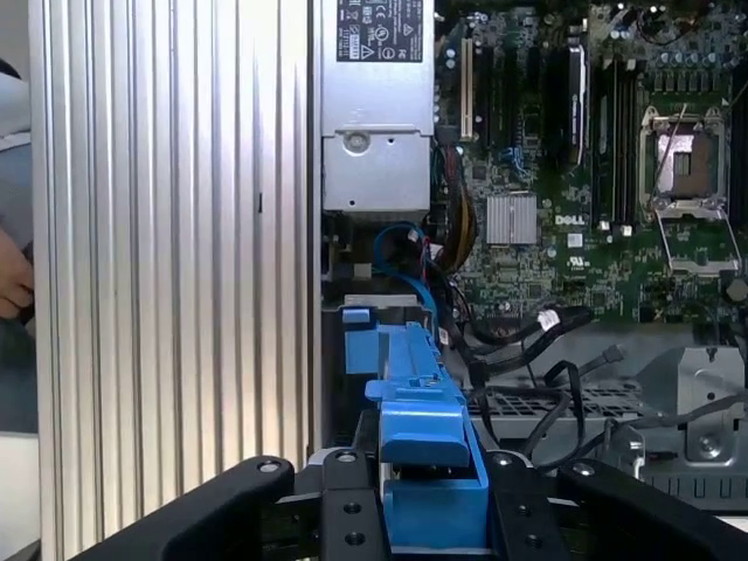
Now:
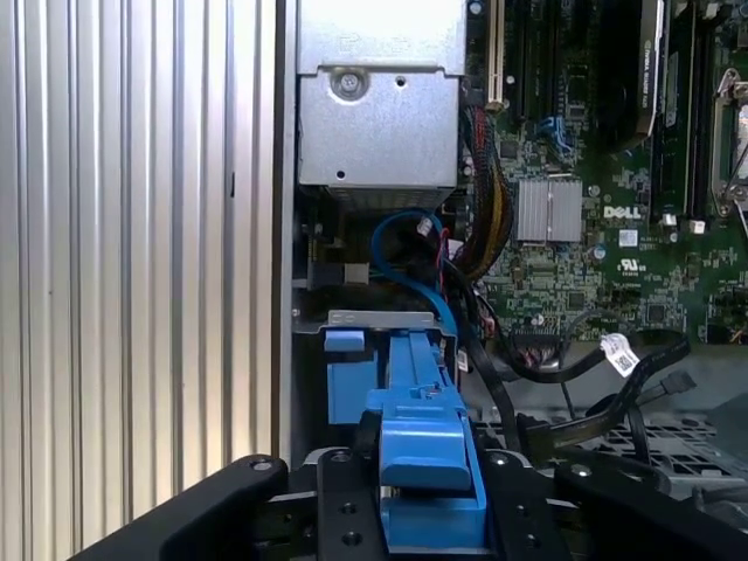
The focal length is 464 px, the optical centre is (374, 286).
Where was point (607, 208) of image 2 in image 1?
[557, 217]
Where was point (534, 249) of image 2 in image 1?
[501, 250]
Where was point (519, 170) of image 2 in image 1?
[487, 188]
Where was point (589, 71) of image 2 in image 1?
[541, 110]
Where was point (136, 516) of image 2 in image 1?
[186, 472]
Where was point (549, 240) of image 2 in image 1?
[512, 243]
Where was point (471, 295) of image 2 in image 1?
[448, 285]
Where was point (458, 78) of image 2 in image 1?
[429, 137]
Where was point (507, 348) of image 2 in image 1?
[481, 329]
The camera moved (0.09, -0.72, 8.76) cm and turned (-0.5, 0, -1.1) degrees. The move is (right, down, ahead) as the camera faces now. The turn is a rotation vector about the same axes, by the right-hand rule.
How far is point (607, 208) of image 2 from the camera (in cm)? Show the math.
Same point in image 1: (557, 217)
Lens distortion: small
With the camera's turn undone = (557, 217) rotated by (0.5, 0, 1.1) degrees = (559, 216)
Shift in x = 559 - 607 = -48 px
Pixels from centre = 559 - 374 = 185 px
Depth = (focal length * move right - pixels from centre * move ahead) / shift = (464 * 0.09 - 185 * 8.76) / (-48) = (41.76 - 1620.6) / (-48) = -1578.84 / (-48) = 32.9 cm
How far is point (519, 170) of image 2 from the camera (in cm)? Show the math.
Same point in image 1: (487, 188)
Lens distortion: small
With the camera's turn undone = (487, 188) rotated by (0.5, 0, 1.1) degrees = (489, 186)
Shift in x = 489 - 519 = -30 px
Pixels from centre = 489 - 374 = 115 px
Depth = (focal length * move right - pixels from centre * move ahead) / shift = (464 * 0.09 - 115 * 8.76) / (-30) = (41.76 - 1007.4) / (-30) = -965.64 / (-30) = 32.2 cm
